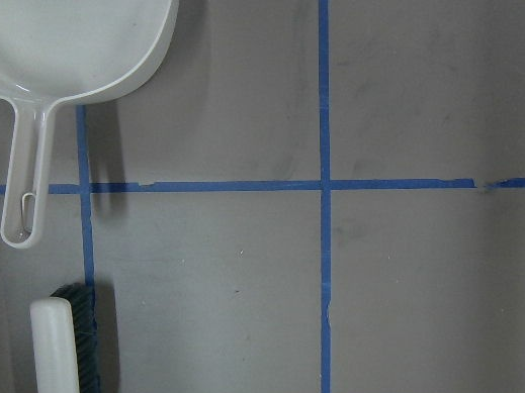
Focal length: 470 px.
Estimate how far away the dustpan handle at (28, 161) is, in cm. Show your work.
Actual span: about 12.6 cm
Edge pixels: (20, 248), (35, 103)
Apparent span = sqrt((35 - 20)^2 + (248 - 103)^2) = 146 px
Distance from the camera = focal length * actual span / apparent span = 470 * 12.6 / 146 = 40.6 cm
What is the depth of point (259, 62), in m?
0.465
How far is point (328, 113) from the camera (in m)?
0.472
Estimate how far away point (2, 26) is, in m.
0.454
